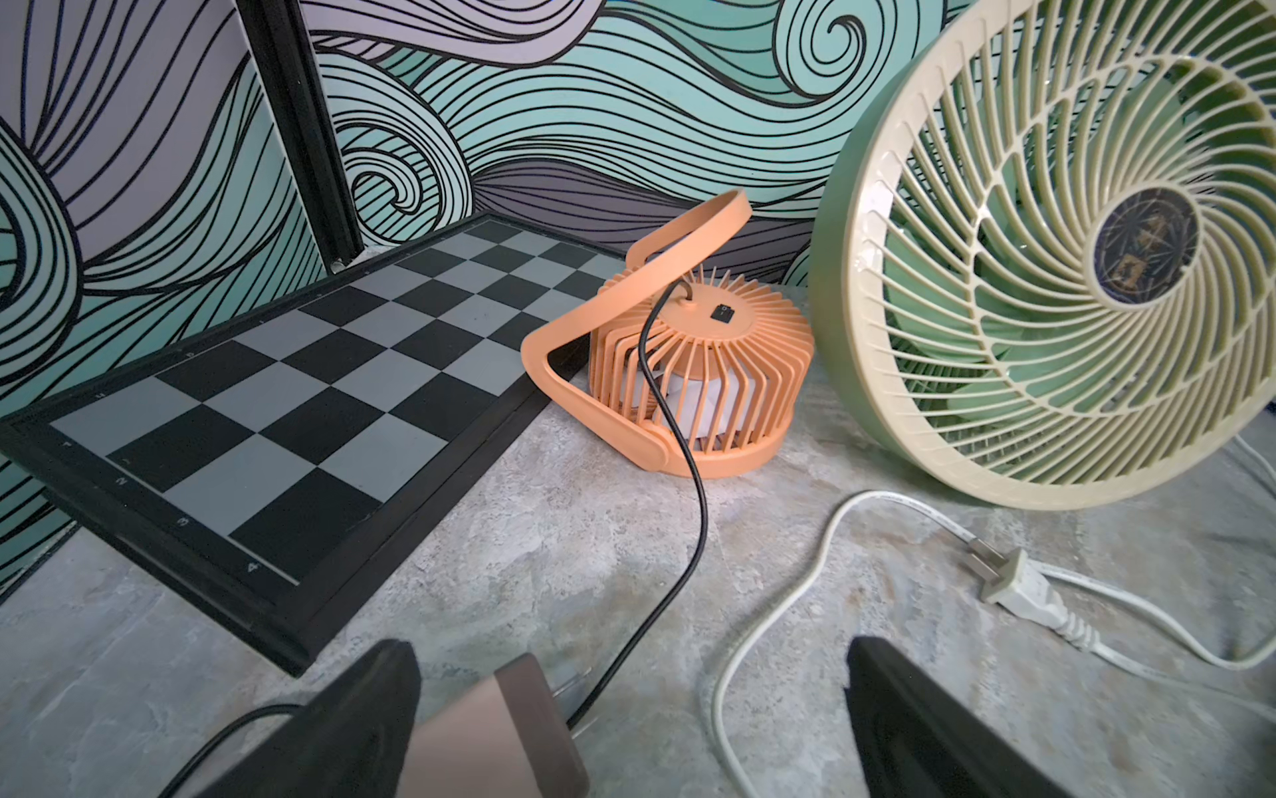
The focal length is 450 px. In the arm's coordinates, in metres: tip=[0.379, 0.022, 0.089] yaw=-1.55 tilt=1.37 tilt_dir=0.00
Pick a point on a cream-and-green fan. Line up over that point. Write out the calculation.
Cream-and-green fan: pixel (1043, 247)
Going straight down, the gripper lands at: (610, 775)
Error right in the image ≈ 0.173 m
Error up in the image ≈ 0.142 m
Image right, in the arm's axes = (cos(yaw), sin(yaw)) = (cos(-1.55), sin(-1.55)) = (0.021, -1.000)
Image up, in the arm's axes = (-sin(yaw), cos(yaw)) = (1.000, 0.021)
Move = error right × image right + error up × image up = 0.173 × (0.021, -1.000) + 0.142 × (1.000, 0.021) = (0.146, -0.170) m
Goal = tip + move = (0.379, 0.022) + (0.146, -0.170) = (0.525, -0.148) m
Length of the move = √(0.146² + (-0.170)²) = 0.224 m
Lined up already (within 0.02 m)? 0.224 ≥ 0.02, so no
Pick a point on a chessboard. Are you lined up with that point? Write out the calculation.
Chessboard: pixel (268, 458)
Going straight down, the gripper lands at: (610, 775)
Error right in the image ≈ -0.143 m
Error up in the image ≈ 0.086 m
Image right, in the arm's axes = (cos(yaw), sin(yaw)) = (cos(-1.55), sin(-1.55)) = (0.021, -1.000)
Image up, in the arm's axes = (-sin(yaw), cos(yaw)) = (1.000, 0.021)
Move = error right × image right + error up × image up = -0.143 × (0.021, -1.000) + 0.086 × (1.000, 0.021) = (0.083, 0.145) m
Goal = tip + move = (0.379, 0.022) + (0.083, 0.145) = (0.462, 0.167) m
Length of the move = √(0.083² + 0.145²) = 0.167 m
Lined up (within 0.02 m)? 0.167 ≥ 0.02, so no
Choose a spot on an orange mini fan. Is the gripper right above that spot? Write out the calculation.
Orange mini fan: pixel (728, 344)
Going straight down, the gripper lands at: (610, 775)
Error right in the image ≈ 0.051 m
Error up in the image ≈ 0.150 m
Image right, in the arm's axes = (cos(yaw), sin(yaw)) = (cos(-1.55), sin(-1.55)) = (0.021, -1.000)
Image up, in the arm's axes = (-sin(yaw), cos(yaw)) = (1.000, 0.021)
Move = error right × image right + error up × image up = 0.051 × (0.021, -1.000) + 0.150 × (1.000, 0.021) = (0.151, -0.048) m
Goal = tip + move = (0.379, 0.022) + (0.151, -0.048) = (0.530, -0.026) m
Length of the move = √(0.151² + (-0.048)²) = 0.158 m
Lined up (within 0.02 m)? 0.158 ≥ 0.02, so no
